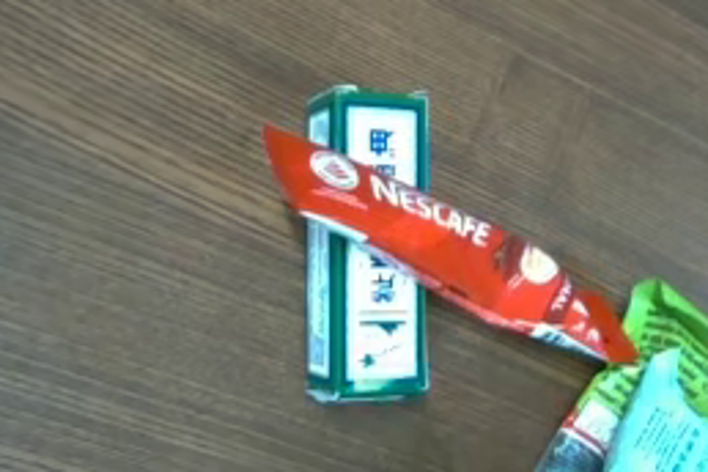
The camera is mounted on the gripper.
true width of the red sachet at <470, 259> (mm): 25
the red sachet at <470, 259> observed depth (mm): 283
